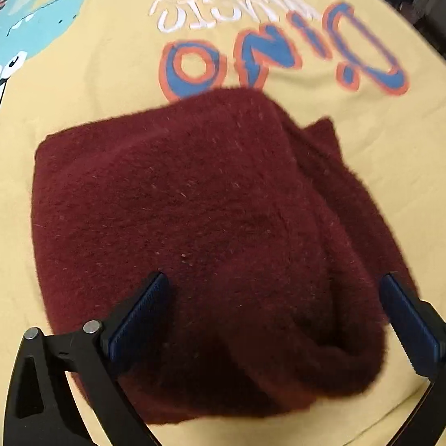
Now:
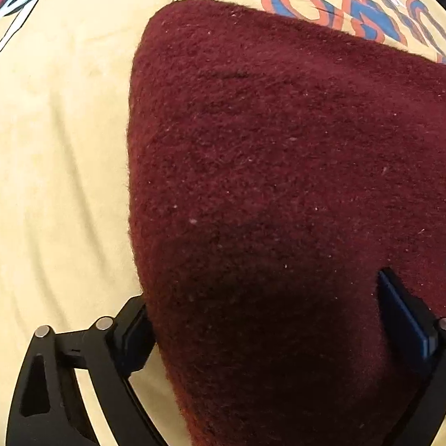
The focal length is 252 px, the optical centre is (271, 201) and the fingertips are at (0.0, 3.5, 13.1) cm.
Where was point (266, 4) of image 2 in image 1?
[161, 73]
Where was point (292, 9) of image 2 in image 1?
[181, 72]
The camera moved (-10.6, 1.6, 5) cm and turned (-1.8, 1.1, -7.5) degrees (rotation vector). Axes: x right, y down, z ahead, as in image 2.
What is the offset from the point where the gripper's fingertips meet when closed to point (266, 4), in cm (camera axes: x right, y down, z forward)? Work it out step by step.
Match in image 1: (161, 73)
Lens distortion: too large to triangulate
Depth ≈ 17.9 cm
Right of the camera ≈ -0.5 cm
Down from the camera ≈ -18.0 cm
From the fingertips = (right, down, depth) - fingertips = (-0.5, -18.0, 17.9) - (0.0, 3.5, 13.1) = (-0.5, -21.5, 4.8) cm
Would the fingertips close on that exact spot? no
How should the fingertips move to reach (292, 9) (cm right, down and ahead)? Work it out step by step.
Match in image 1: (181, 72)
Lens distortion: too large to triangulate
Depth ≈ 18.5 cm
Right of the camera ≈ 1.9 cm
Down from the camera ≈ -18.0 cm
From the fingertips = (right, down, depth) - fingertips = (1.9, -18.0, 18.5) - (0.0, 3.5, 13.1) = (1.9, -21.5, 5.4) cm
Would the fingertips close on that exact spot? no
